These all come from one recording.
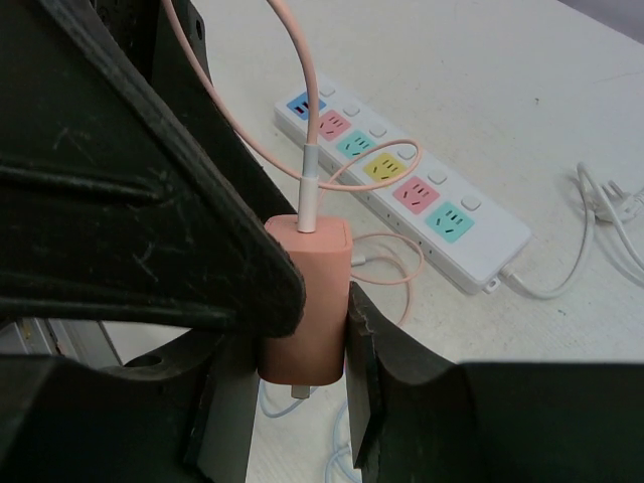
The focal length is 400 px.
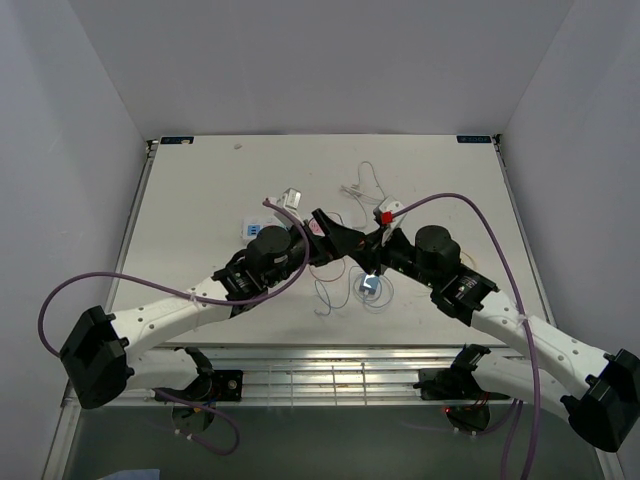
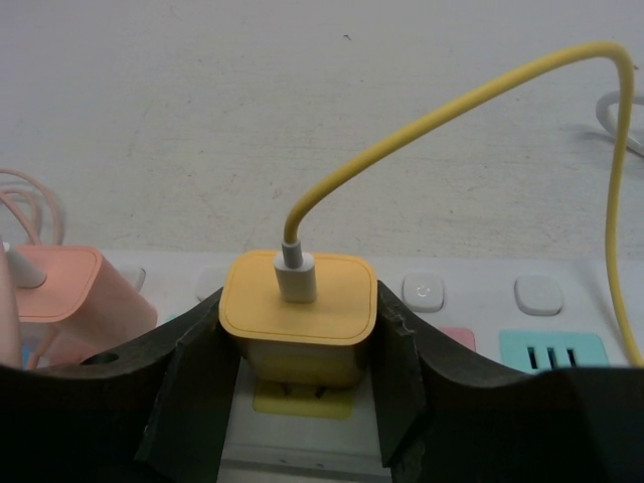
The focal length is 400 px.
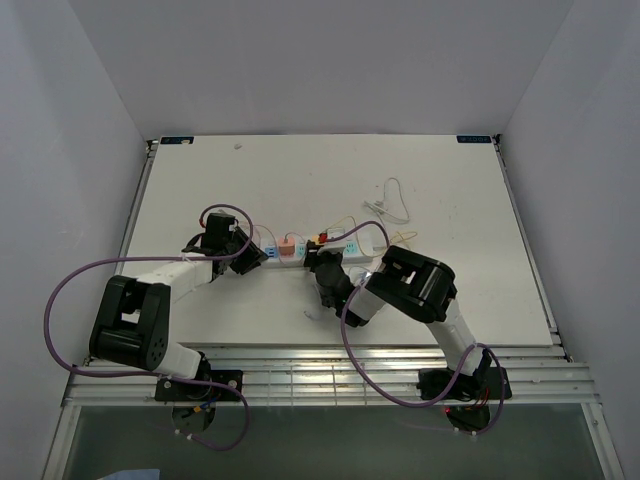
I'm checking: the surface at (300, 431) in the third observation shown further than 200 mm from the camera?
no
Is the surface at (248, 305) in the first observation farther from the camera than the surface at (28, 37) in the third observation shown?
no
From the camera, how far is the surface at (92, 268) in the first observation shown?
73 mm
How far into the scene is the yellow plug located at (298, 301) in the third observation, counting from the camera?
108 mm
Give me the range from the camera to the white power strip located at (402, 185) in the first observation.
388 mm
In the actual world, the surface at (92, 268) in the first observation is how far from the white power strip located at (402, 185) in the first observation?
344 mm
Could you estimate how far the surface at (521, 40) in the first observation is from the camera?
511 mm
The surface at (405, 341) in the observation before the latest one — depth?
91 mm
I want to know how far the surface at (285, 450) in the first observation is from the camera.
319 mm
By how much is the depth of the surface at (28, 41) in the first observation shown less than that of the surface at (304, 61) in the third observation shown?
215 mm
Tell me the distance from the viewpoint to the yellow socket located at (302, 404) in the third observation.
131 mm
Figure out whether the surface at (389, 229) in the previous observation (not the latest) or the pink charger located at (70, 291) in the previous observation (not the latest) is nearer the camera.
the pink charger located at (70, 291) in the previous observation (not the latest)
